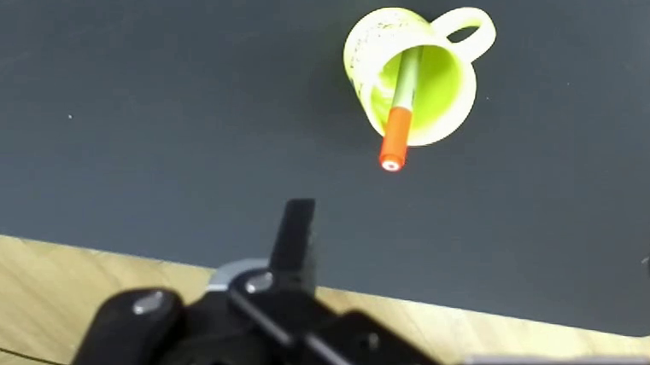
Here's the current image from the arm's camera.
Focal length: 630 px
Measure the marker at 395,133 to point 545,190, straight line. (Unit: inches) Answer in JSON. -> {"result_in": 10.4}
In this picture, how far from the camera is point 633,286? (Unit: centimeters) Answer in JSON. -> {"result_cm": 74.2}
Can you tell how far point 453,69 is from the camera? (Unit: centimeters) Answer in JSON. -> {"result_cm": 47.9}
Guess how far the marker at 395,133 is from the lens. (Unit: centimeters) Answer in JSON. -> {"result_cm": 45.6}
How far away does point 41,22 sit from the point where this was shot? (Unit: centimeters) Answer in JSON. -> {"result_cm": 48.8}
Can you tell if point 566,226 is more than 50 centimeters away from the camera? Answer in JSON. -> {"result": true}
